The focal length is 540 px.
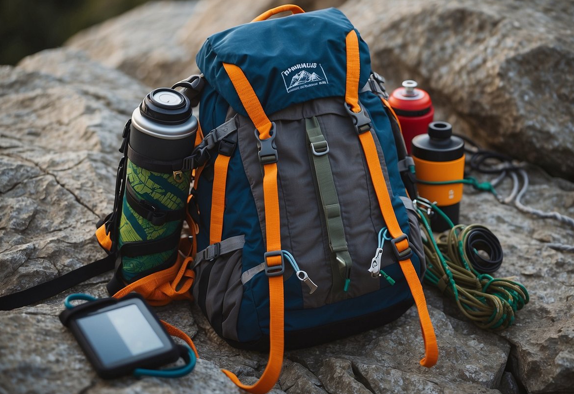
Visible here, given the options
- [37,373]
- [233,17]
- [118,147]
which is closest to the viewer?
[37,373]

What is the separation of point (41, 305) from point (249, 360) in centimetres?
100

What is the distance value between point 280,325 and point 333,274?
0.34 meters

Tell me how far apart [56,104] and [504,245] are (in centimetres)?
352

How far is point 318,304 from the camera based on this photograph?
253 centimetres

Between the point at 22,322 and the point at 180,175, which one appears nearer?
the point at 22,322

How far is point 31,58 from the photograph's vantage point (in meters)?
6.13

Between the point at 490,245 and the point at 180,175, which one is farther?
the point at 490,245

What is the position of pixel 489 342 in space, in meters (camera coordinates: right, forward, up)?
(1.05, 2.78, -0.75)

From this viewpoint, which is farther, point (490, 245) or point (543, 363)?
point (490, 245)

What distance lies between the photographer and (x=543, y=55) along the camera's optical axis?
3888mm

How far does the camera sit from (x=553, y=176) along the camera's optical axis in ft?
13.3

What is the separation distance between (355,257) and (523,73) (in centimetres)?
231

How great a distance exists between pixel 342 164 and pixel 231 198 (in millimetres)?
560

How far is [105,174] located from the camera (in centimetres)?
355

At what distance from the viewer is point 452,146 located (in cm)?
327

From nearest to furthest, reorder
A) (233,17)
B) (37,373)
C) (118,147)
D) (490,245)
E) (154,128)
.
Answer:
(37,373) < (154,128) < (490,245) < (118,147) < (233,17)

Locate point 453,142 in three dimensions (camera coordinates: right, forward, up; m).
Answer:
(1.01, 3.28, 0.33)

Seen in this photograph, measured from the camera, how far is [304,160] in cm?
257

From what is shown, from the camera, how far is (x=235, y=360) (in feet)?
8.54

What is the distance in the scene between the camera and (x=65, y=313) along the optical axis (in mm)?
2117

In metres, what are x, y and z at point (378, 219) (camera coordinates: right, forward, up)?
(0.44, 2.62, -0.11)

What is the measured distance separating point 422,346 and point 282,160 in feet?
3.82
